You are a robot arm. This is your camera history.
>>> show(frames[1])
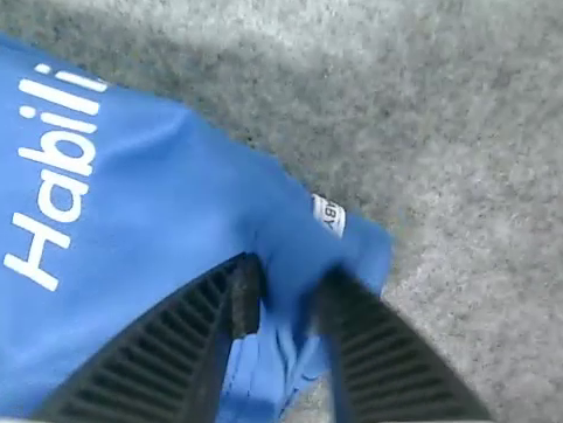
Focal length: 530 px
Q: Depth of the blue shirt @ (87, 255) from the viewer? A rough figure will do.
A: 15 cm.
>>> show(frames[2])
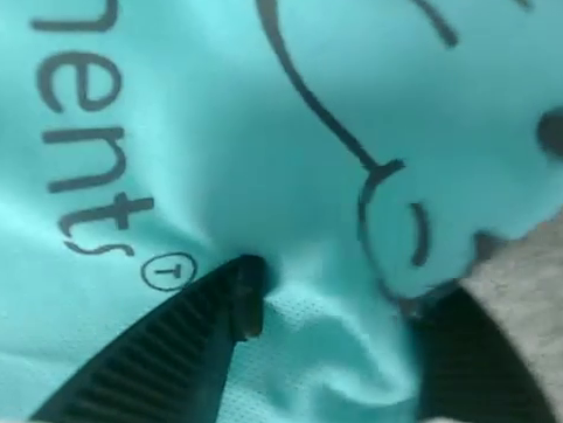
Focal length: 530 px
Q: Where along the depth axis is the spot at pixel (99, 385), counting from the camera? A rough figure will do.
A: 9 cm.
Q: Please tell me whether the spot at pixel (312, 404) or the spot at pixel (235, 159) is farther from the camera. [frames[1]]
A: The spot at pixel (312, 404).
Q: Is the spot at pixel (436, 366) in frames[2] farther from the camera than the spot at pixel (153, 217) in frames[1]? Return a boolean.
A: False
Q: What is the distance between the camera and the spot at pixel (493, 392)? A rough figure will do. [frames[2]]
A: 9 cm.
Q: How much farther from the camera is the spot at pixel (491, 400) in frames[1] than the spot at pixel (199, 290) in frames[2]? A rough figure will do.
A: 10 cm.
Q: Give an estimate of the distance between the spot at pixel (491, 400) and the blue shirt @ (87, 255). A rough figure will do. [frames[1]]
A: 16 cm.
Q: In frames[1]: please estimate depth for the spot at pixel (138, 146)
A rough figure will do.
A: 14 cm.
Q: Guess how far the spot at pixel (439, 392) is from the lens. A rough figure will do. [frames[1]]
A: 9 cm.
